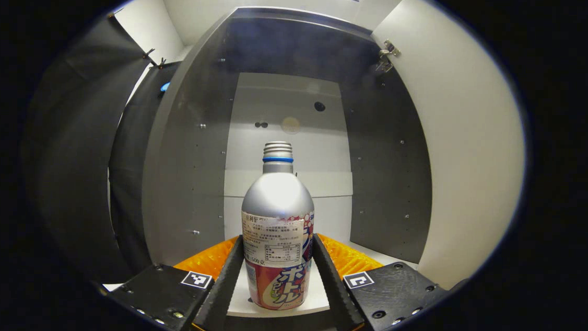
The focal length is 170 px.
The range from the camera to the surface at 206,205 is 9.3 in.
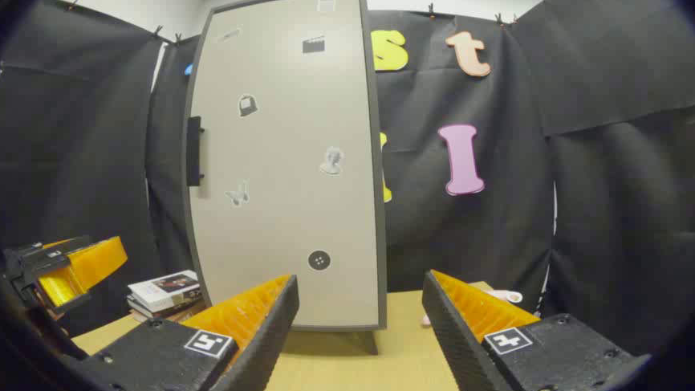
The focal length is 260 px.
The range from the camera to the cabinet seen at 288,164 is 18.0 in.
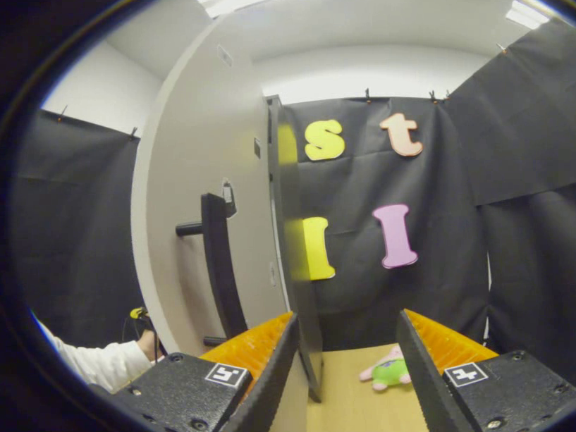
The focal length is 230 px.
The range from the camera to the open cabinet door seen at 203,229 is 5.2 in.
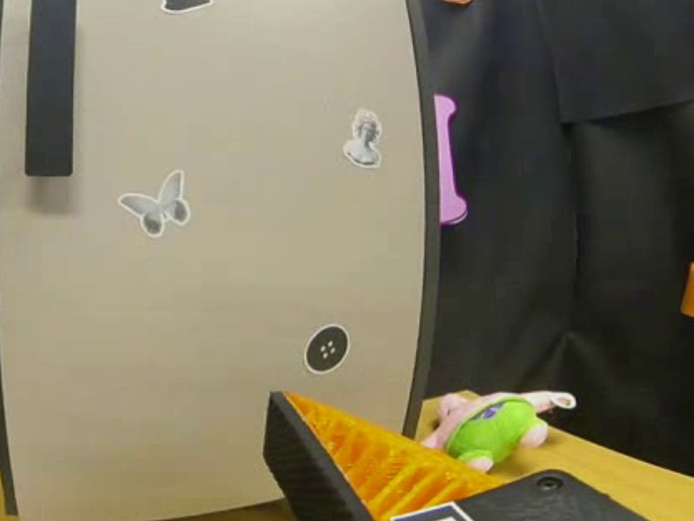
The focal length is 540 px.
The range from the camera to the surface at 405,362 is 18.4 in.
